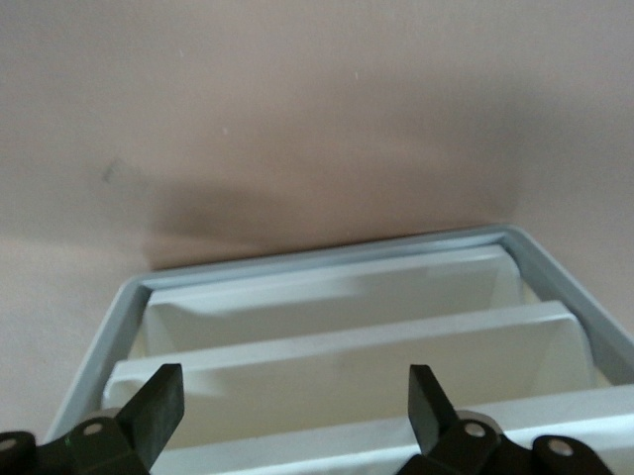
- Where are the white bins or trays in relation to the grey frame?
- Inside the grey frame.
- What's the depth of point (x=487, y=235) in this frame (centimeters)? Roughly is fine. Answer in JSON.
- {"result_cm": 27}
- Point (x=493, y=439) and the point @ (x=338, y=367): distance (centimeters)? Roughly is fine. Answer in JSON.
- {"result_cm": 12}
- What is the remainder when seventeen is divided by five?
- The remainder is two.
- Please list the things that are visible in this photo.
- A grey-rimmed frame, white bins or trays, two black gripper fingers and a plain pale brownish surface are visible.
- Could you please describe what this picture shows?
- The picture shows a close view from a gripper with two black fingers in front of white bins or trays set within a grey frame, against a plain surface with shadows on it.
